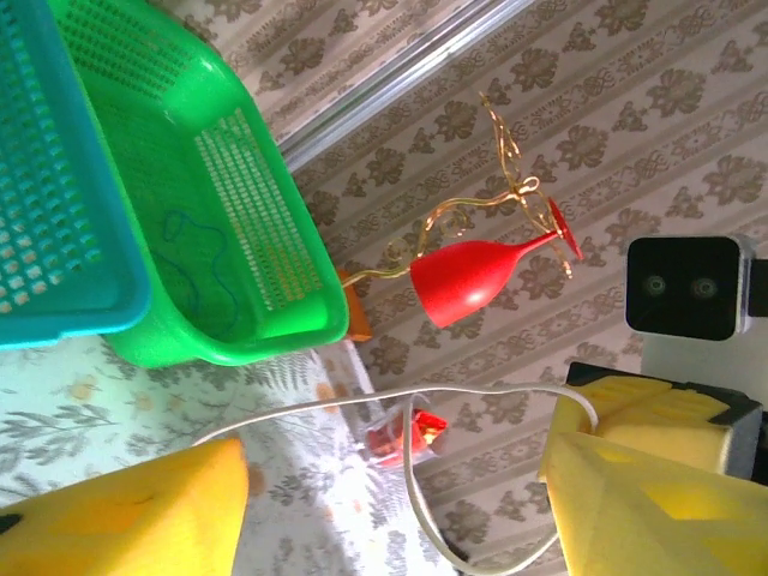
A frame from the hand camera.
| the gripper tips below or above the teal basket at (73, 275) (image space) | below |
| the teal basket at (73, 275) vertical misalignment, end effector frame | 41 millimetres down |
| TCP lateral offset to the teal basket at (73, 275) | 189 millimetres left |
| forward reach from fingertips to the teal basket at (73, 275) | 181 millimetres |
